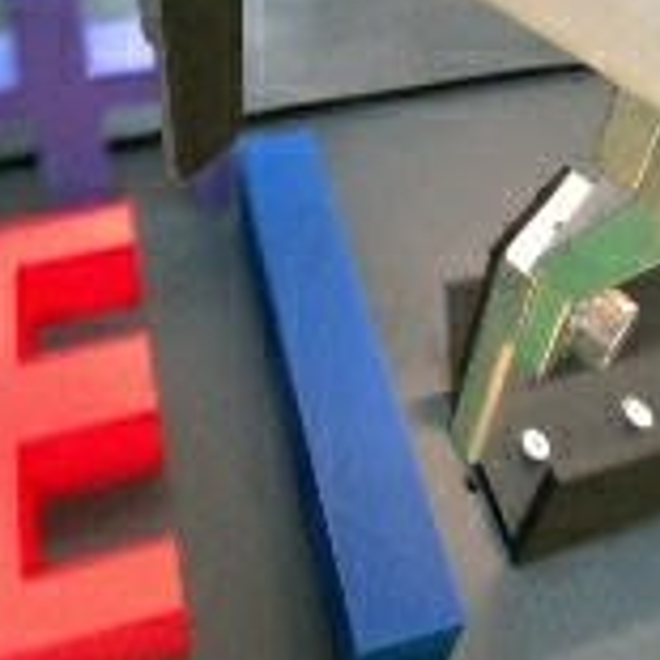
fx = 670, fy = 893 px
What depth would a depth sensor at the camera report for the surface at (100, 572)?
around 0.215 m
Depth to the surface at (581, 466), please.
around 0.233 m
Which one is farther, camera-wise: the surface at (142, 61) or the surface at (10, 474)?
the surface at (142, 61)
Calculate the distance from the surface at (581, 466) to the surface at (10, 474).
around 0.201 m
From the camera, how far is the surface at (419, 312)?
around 0.331 m
